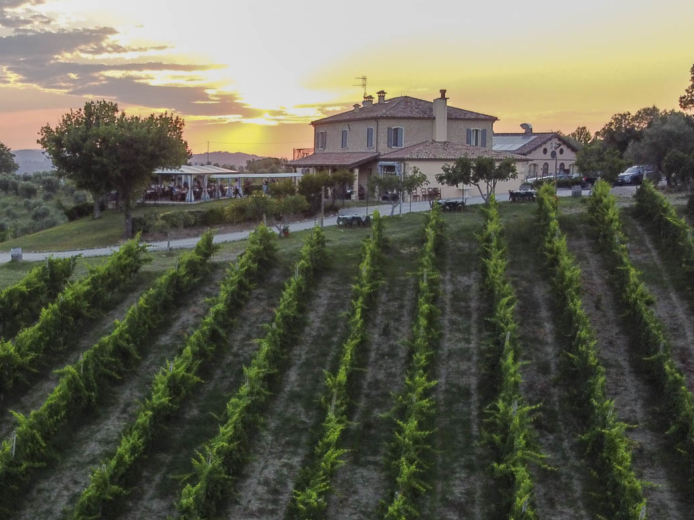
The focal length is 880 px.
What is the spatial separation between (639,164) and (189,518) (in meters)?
45.7

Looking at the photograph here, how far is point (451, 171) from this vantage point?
41.3 metres

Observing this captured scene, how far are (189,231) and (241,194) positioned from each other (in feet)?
48.8

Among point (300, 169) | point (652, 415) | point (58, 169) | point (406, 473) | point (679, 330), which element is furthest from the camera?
point (300, 169)

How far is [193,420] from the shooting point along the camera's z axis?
20518 millimetres

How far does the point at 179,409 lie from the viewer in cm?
2083

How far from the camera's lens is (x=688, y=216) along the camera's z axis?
114ft

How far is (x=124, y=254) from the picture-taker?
1113 inches

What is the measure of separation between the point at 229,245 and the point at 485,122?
102ft

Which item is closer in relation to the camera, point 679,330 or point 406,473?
point 406,473

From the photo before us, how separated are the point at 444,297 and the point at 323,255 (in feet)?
15.4

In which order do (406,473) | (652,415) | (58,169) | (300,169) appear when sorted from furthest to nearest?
(300,169)
(58,169)
(652,415)
(406,473)

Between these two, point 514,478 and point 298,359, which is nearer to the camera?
point 514,478

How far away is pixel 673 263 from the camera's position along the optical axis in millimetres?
29738

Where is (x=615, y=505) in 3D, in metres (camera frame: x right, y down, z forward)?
(4.95, 4.55, 16.95)

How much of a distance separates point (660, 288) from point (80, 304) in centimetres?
1739

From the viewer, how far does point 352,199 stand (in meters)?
50.7

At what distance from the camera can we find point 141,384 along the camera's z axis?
22.1m

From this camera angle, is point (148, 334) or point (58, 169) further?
point (58, 169)

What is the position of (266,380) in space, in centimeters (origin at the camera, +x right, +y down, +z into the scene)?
(-199, 295, 2165)

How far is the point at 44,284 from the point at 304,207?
1852 centimetres

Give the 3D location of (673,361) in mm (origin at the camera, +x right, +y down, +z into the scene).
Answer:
(7948, 2486, 22507)

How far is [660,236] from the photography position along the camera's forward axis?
32.3m
